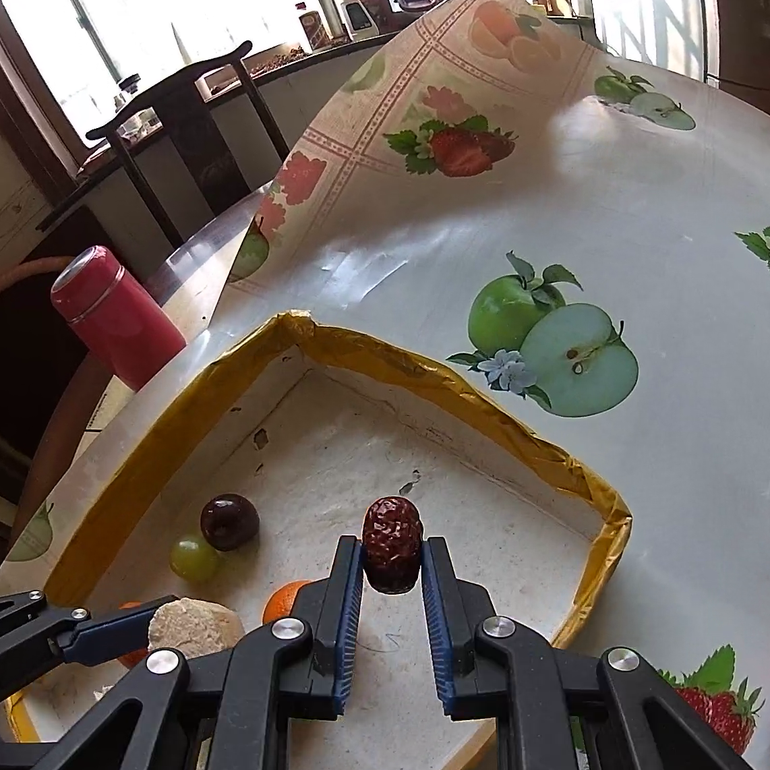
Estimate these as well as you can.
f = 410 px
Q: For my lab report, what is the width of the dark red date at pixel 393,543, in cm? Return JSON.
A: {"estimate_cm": 1.8}
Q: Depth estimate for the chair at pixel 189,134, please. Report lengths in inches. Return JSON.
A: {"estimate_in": 28.3}
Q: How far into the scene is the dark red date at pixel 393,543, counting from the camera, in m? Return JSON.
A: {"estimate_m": 0.119}
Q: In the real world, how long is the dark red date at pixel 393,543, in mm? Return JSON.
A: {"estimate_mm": 31}
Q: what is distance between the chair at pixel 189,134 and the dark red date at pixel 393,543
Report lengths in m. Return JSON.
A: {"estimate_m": 1.109}
